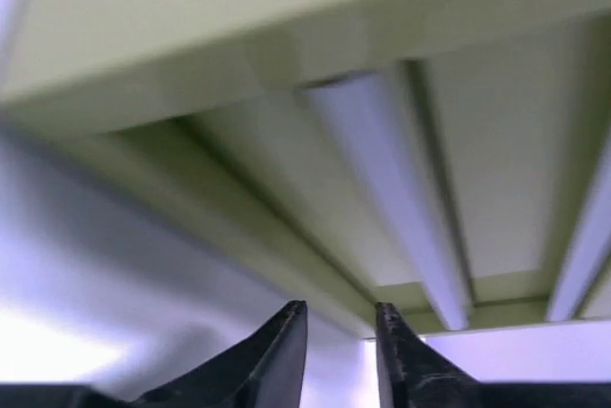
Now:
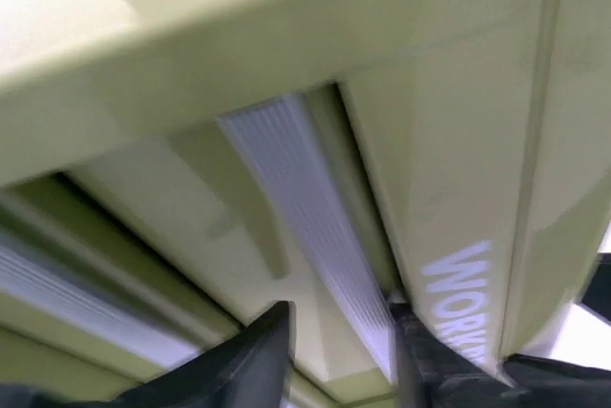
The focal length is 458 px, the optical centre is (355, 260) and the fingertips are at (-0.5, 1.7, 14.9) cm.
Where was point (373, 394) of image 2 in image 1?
[511, 296]
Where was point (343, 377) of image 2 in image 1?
[494, 275]
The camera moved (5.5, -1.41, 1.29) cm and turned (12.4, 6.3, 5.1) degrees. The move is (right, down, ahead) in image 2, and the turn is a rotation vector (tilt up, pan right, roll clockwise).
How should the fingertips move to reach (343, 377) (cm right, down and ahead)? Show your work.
Match in image 1: (494, 275)
Lens distortion: small
Corrected for the turn = (494, 275) rotated by (-12.4, -6.3, -5.1) degrees = (449, 364)
Parallax in x = 449 - 343 = 106 px
Pixels from centre = 449 - 355 = 94 px
Depth = (focal length × move right - pixels from centre × move ahead) / parallax = (458 × 5.5 - 94 × 1.29) / 106 = (2519 - 121.26) / 106 = 2397.74 / 106 = 22.6 cm
Right of the camera = (x - centre x) × depth / focal length = (343 - 355) × 22.6 / 458 = -0.6 cm
Down from the camera = (y - centre y) × depth / focal length = (377 - 260) × 22.6 / 458 = 5.8 cm
From the fingertips = (right, down, depth) - fingertips = (-0.6, 5.8, 22.6) - (-0.5, 1.7, 14.9) = (-0.1, 4.1, 7.7) cm
Is that point where the fingertips would close? no
